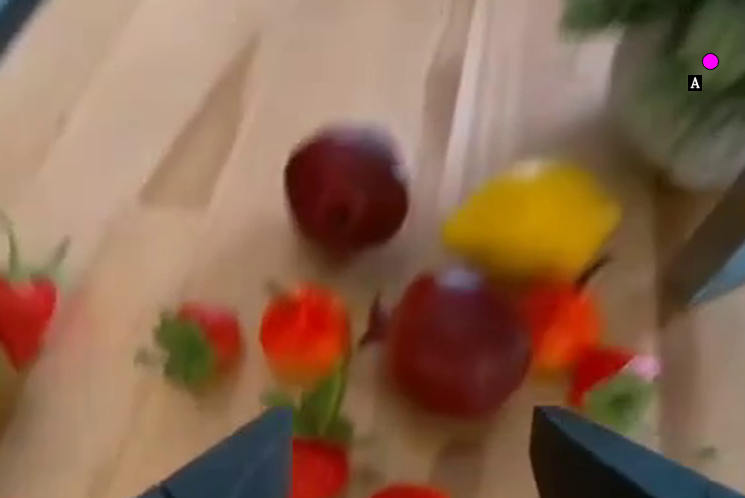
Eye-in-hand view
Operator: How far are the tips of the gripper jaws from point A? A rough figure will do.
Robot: ~14cm
